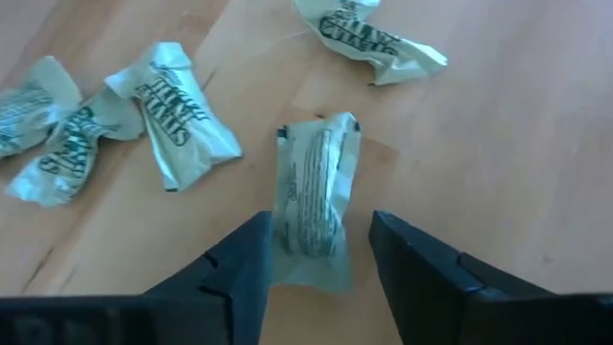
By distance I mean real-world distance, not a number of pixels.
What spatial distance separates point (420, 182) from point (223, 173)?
68 mm

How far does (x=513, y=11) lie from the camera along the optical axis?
127 mm

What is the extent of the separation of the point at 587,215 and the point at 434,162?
0.161 ft

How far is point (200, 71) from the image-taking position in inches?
5.14

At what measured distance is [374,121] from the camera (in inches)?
4.73

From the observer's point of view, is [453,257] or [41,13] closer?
[453,257]

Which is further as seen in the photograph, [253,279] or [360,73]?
[360,73]

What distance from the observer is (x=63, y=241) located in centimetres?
11.7

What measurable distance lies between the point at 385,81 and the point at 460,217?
5.2 cm

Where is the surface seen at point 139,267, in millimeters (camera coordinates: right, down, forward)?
(-57, 32, 113)

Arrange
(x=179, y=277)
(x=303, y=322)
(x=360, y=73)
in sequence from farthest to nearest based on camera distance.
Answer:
(x=360, y=73) → (x=303, y=322) → (x=179, y=277)

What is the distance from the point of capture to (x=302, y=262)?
9.7 centimetres

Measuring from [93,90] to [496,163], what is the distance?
153mm

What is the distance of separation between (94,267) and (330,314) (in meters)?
0.083

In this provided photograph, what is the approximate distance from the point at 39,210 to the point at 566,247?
180mm

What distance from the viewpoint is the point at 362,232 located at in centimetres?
11.1

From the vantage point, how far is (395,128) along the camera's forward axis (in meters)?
0.119

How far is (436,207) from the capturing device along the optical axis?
111 millimetres

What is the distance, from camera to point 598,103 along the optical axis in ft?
0.380

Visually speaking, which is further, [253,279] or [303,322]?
[303,322]

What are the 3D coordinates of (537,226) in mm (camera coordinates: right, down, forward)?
(73, 17, 107)

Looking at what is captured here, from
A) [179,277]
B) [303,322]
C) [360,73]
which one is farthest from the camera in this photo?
[360,73]

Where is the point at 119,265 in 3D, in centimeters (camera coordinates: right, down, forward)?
(-6.5, 3.2, 11.3)
